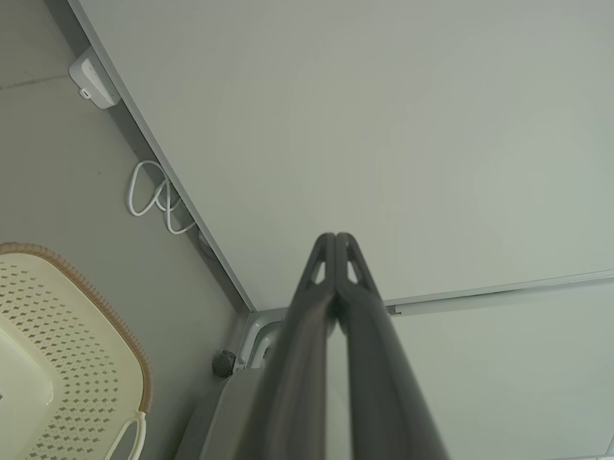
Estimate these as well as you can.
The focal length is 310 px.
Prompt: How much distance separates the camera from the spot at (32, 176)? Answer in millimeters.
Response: roughly 528 mm

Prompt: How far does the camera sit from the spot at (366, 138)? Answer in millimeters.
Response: roughly 617 mm

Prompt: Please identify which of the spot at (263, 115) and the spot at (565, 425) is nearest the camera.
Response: the spot at (263, 115)

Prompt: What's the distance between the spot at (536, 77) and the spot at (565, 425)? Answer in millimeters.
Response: roughly 1357 mm

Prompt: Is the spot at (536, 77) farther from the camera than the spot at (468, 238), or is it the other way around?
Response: the spot at (468, 238)

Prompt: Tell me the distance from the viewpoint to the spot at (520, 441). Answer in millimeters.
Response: roughly 1217 mm

